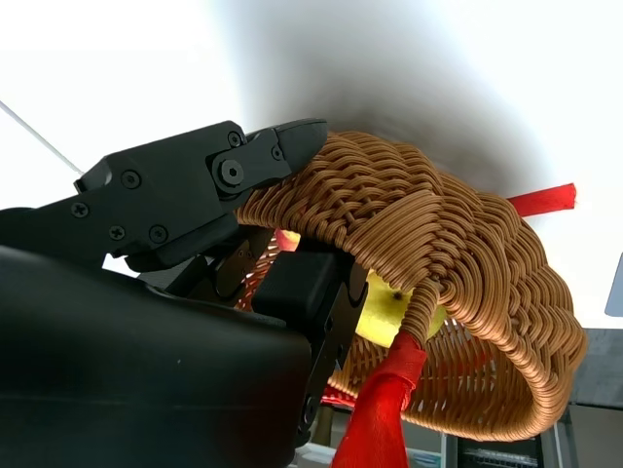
camera depth of the surface at (550, 193):
0.213 m
lens-to-surface at (211, 54) distance:
0.192 m
the surface at (32, 197)–the surface at (211, 54) distance:
0.269 m
the surface at (84, 82) ↔ the surface at (550, 193) distance:
0.277 m
proximity winner the surface at (514, 31) vs the surface at (84, 82):
the surface at (514, 31)
depth at the surface at (140, 70):
0.210 m
